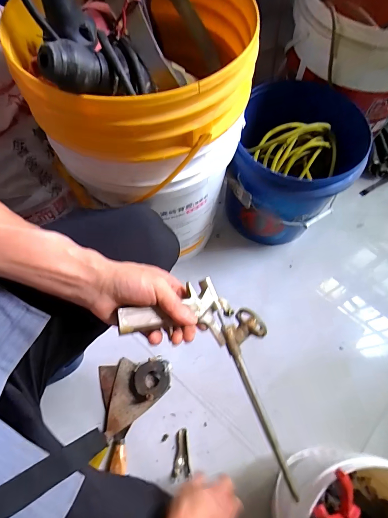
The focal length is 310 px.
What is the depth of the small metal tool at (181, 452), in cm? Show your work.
Edges: (180, 428), (180, 482)
Actual size across the line of sight ≈ 9.9 cm
Size in the image = 482 - 428 = 54 px
Distance from the camera = focal length * actual size / size in the image = 310 * 9.9 / 54 = 56.8 cm
